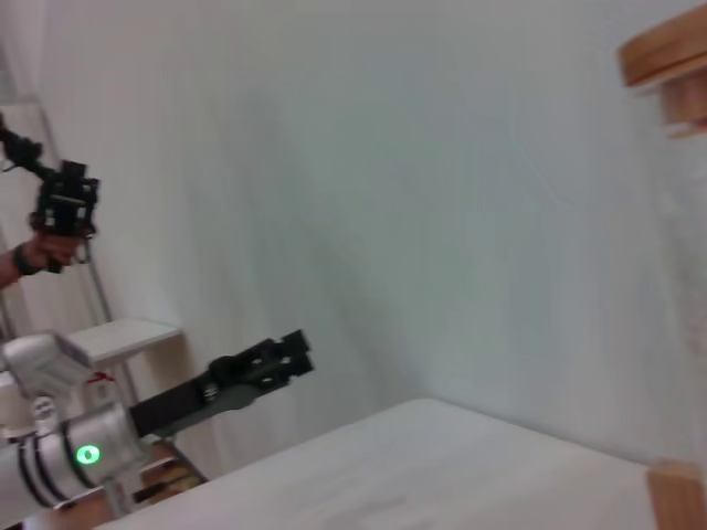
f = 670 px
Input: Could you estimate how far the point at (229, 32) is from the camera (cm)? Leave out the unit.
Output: 109.1
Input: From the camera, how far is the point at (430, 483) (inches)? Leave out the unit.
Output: 24.0
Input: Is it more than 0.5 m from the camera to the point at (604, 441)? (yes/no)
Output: Yes
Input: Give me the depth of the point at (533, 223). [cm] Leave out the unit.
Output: 62.6
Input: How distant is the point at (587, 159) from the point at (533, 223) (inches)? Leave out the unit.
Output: 3.5
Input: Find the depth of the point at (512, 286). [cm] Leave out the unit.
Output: 67.0
